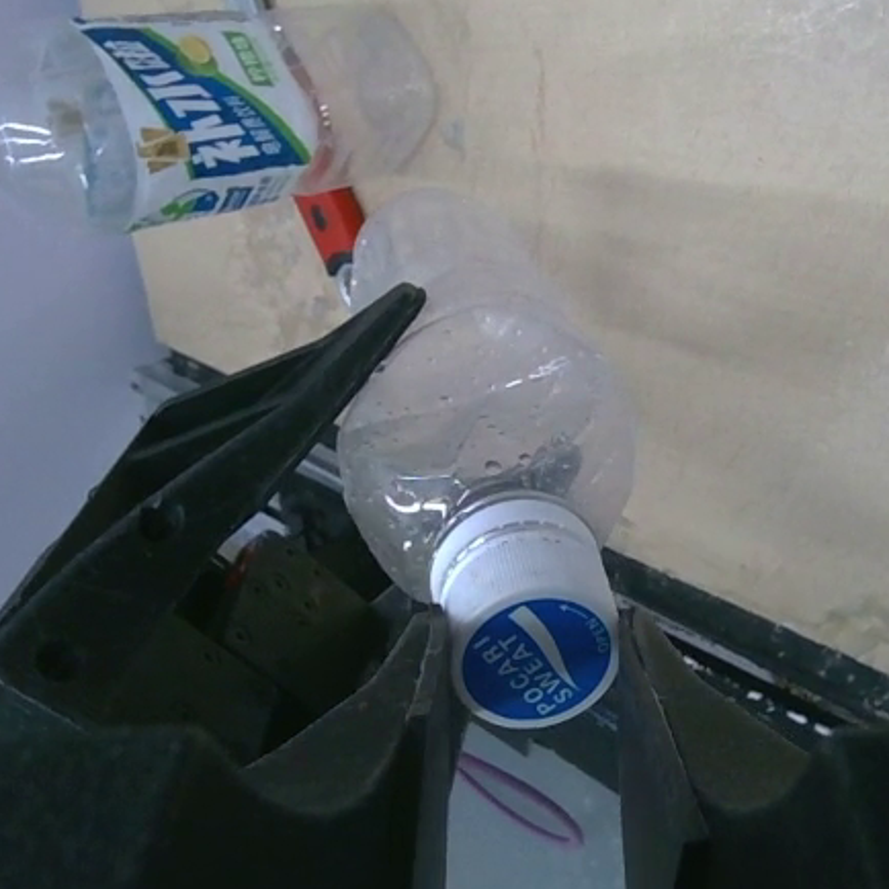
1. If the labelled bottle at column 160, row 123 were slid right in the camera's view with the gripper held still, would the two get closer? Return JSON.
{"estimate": "yes"}
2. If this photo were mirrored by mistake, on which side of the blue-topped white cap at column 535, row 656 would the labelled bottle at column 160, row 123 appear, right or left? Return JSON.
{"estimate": "right"}
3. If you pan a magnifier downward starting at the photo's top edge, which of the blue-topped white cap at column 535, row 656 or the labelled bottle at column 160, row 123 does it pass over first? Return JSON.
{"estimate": "the labelled bottle"}
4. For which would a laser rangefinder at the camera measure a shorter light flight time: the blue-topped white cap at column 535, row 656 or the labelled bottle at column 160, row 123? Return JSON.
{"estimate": "the blue-topped white cap"}
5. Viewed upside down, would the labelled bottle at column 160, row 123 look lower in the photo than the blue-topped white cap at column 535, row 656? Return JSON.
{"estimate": "yes"}
